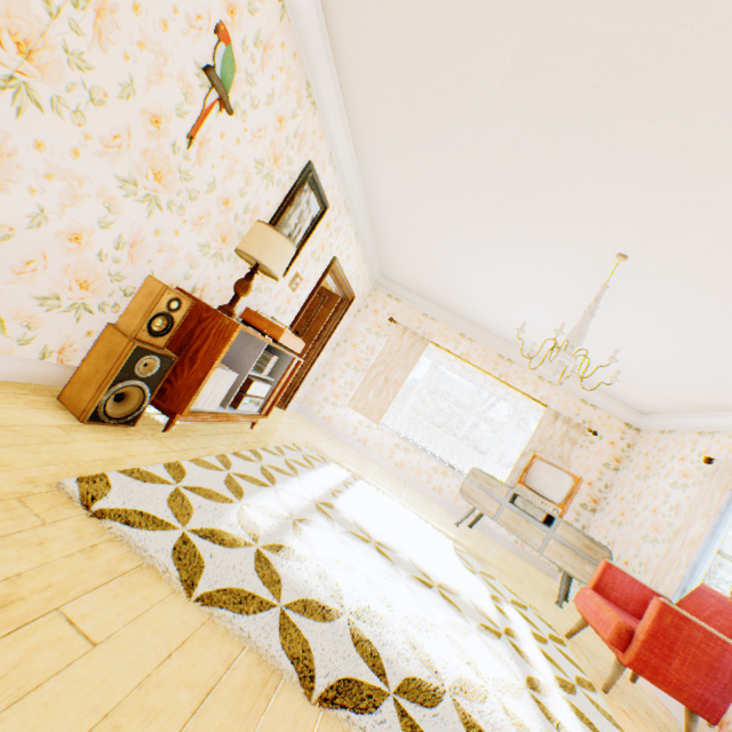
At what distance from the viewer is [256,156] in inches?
116

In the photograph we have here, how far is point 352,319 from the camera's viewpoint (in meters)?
7.38

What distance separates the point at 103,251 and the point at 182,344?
0.79 meters

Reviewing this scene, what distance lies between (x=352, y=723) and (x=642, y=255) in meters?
3.65

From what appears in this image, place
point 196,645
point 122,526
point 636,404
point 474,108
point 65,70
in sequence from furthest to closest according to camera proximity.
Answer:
point 636,404 → point 474,108 → point 65,70 → point 122,526 → point 196,645

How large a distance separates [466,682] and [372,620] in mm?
569

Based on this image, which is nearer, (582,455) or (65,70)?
(65,70)

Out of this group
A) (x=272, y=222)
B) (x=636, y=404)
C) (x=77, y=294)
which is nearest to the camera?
(x=77, y=294)

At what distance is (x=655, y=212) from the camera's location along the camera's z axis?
8.53 feet

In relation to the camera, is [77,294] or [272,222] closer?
[77,294]

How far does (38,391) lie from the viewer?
88.0 inches

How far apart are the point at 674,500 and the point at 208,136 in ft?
21.2

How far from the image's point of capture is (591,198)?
2799mm

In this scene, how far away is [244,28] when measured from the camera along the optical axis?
2297 mm

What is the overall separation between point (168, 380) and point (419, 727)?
250 centimetres

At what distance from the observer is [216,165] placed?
2.65 metres

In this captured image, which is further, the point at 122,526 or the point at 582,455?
the point at 582,455

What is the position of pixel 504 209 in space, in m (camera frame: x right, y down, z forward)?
(1.32, -1.48, 3.48)

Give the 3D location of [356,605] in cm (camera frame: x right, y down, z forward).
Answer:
(-5, 128, 196)

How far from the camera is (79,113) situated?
5.90ft

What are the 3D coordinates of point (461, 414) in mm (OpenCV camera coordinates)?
(19505, 9928, 74750)

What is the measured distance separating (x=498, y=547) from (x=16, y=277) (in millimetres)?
6718

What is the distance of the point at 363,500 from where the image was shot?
3.98 m
